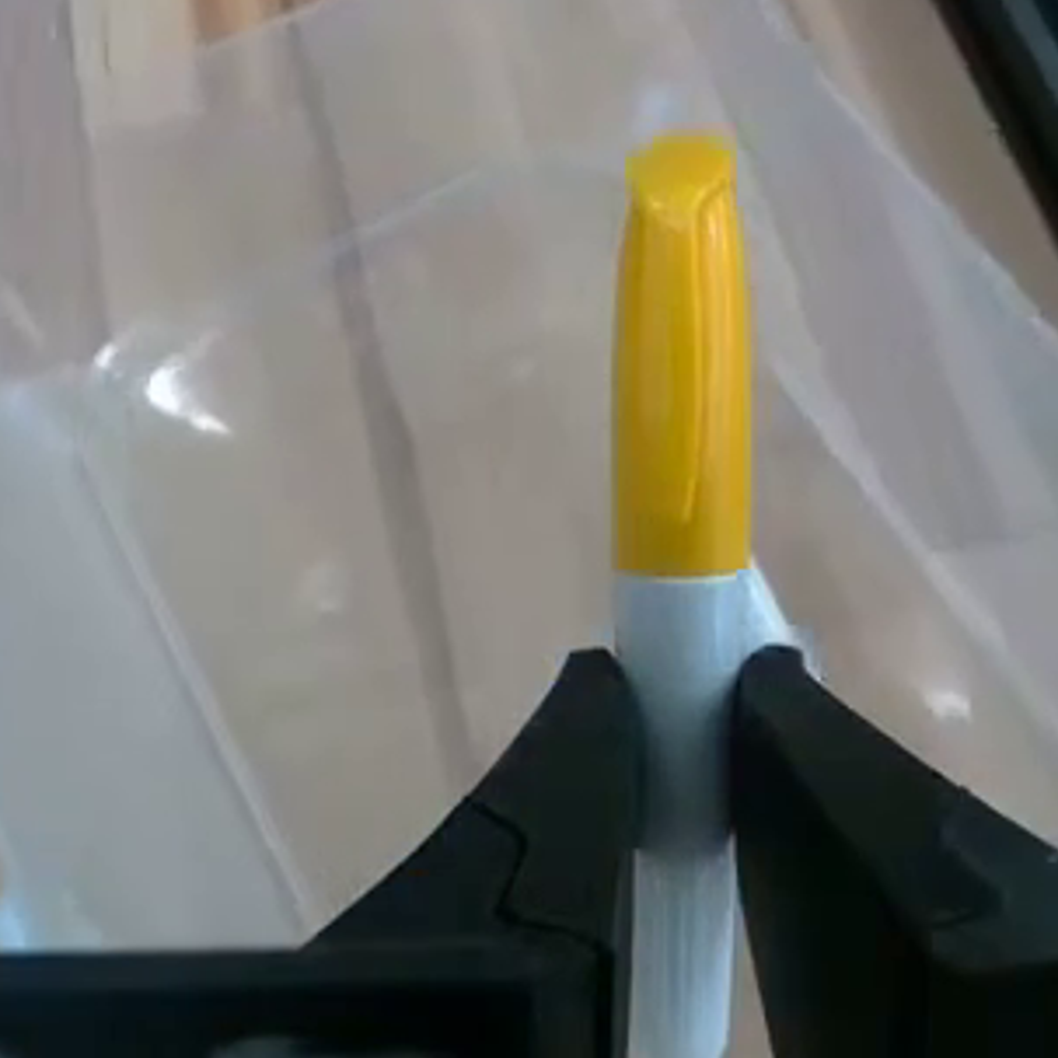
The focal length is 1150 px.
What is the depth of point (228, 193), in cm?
22.6
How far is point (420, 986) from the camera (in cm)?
3.5
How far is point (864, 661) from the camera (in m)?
0.19
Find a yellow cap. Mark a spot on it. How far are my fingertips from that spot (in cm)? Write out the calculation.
Where the fingertips would meet: pixel (700, 719), depth ≈ 10.9 cm
Yellow cap: pixel (686, 312), depth ≈ 9.5 cm
Forward = object depth - fingertip depth = 9.5 - 10.9 = -1.4 cm
Right of the fingertips ≈ -0.2 cm
Down from the fingertips ≈ -3.6 cm
Total distance = √(forward² + right² + down²) = √((-1.4)² + (-0.2)² + (-3.6)²) = 3.9 cm
